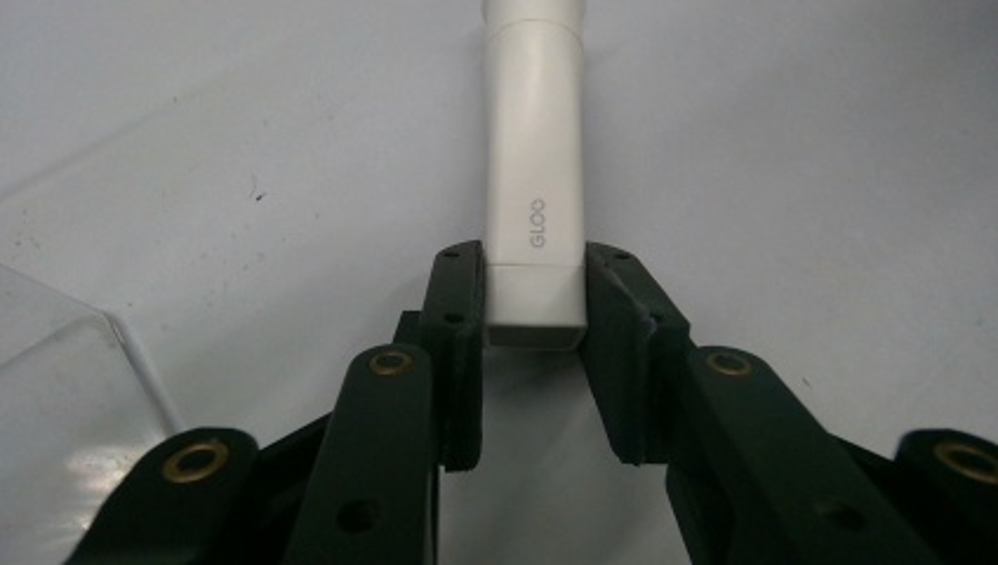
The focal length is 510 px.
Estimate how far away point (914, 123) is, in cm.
13.4
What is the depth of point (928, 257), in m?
0.119
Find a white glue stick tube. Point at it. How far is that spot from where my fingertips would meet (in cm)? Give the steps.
Where the fingertips would meet: pixel (544, 291), depth: about 11.2 cm
White glue stick tube: pixel (535, 142), depth: about 9.5 cm
Ahead = object depth - fingertip depth = 9.5 - 11.2 = -1.7 cm
Right of the fingertips: about -0.3 cm
Down from the fingertips: about -2.8 cm
Distance = sqrt(ahead^2 + right^2 + down^2) = sqrt((-1.7)^2 + (-0.3)^2 + (-2.8)^2) = 3.3 cm
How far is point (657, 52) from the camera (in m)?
0.142
